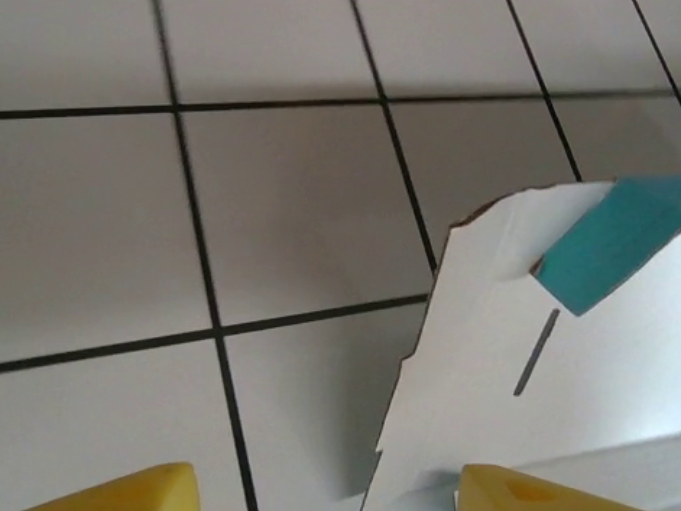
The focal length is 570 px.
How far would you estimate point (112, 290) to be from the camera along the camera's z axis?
0.21 meters

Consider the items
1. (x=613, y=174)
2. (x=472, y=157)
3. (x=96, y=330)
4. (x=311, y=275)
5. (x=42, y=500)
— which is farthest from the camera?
(x=613, y=174)

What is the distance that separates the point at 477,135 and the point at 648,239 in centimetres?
15.7

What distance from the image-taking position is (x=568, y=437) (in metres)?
0.24

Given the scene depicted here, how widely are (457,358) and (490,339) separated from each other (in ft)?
0.04

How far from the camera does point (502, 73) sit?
1.041 feet

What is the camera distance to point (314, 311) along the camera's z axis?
0.23 metres

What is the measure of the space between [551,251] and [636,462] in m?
0.15

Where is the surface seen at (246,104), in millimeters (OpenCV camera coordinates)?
(-43, -68, 260)

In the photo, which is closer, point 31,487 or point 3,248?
point 31,487

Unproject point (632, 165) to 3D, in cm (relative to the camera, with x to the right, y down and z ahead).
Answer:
(16.1, -4.9, 32.3)

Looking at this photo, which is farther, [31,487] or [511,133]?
[511,133]

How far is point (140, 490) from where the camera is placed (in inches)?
3.05

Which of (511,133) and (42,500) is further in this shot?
(511,133)

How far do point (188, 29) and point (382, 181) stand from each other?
4.44 inches

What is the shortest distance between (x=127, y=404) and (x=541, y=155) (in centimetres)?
23.4

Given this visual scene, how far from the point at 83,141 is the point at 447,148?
6.56 inches

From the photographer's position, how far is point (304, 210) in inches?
9.77

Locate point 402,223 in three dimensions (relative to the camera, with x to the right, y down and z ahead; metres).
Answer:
(0.028, -0.014, 0.262)

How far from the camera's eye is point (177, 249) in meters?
0.22

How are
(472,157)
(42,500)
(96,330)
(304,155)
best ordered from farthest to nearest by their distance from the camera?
1. (472,157)
2. (304,155)
3. (96,330)
4. (42,500)

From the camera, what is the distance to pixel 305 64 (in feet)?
0.91

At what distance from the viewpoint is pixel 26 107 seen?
0.740ft
